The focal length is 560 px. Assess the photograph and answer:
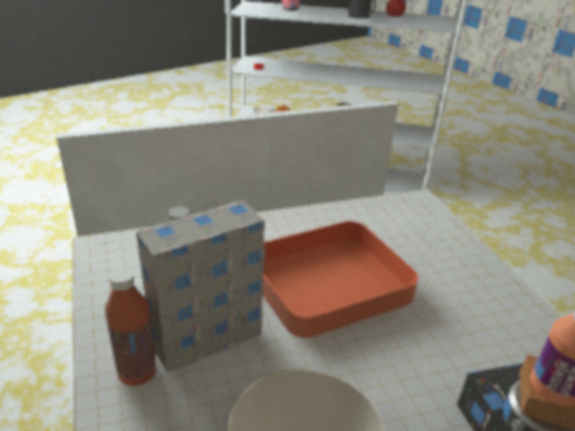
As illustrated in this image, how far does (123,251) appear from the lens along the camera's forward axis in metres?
1.01

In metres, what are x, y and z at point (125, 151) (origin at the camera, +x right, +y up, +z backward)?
(-0.352, 0.138, -1.196)

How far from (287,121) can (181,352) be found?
0.67 m

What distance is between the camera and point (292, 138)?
1.31 metres

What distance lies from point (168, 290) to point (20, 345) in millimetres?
1225

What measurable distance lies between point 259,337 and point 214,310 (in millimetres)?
111

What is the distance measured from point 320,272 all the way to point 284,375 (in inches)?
11.65

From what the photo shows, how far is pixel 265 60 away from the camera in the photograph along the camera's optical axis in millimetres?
2566

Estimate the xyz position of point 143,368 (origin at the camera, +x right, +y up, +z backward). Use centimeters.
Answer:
(-19.6, -20.9, -73.8)

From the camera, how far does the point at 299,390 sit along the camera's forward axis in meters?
0.72

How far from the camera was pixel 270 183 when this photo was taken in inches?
53.37

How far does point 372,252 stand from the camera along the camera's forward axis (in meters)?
1.03

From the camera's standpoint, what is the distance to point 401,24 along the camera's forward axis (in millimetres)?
2227

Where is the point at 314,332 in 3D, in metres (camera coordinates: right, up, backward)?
(0.040, -0.178, -0.843)

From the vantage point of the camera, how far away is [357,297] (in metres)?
0.93

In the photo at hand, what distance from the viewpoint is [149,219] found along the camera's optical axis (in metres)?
1.30
